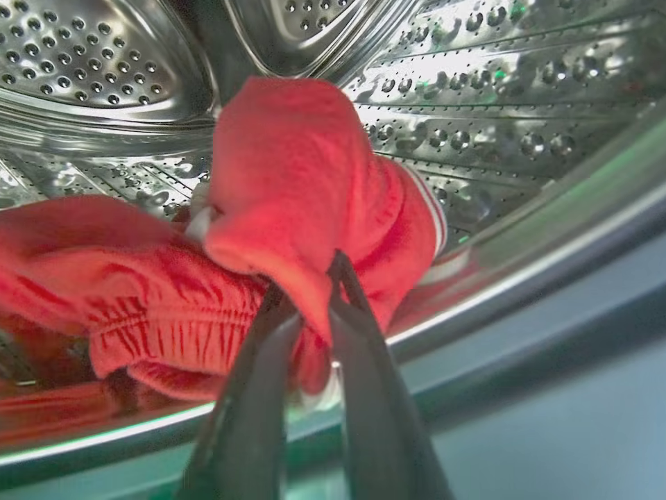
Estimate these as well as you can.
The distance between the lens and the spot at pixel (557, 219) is 5.3 inches.
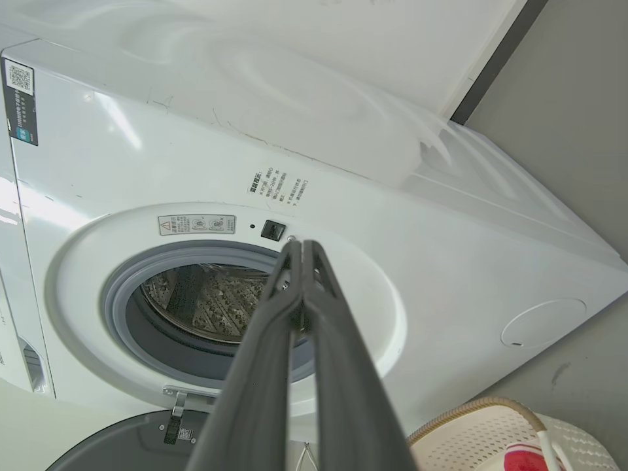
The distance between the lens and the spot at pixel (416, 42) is 29.6 inches.
